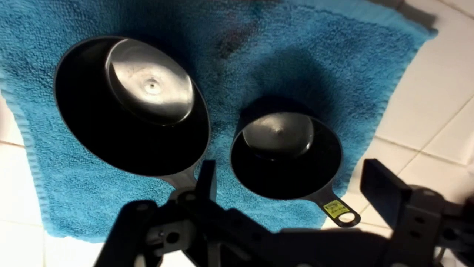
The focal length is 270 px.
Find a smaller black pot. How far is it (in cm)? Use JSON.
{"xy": [293, 176], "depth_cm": 23.7}
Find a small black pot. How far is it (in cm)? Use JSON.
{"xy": [152, 149], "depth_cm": 20.6}
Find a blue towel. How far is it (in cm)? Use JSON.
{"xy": [321, 52], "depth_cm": 19.2}
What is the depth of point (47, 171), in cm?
24.4
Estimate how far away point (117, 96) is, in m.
0.20
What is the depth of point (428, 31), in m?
0.19
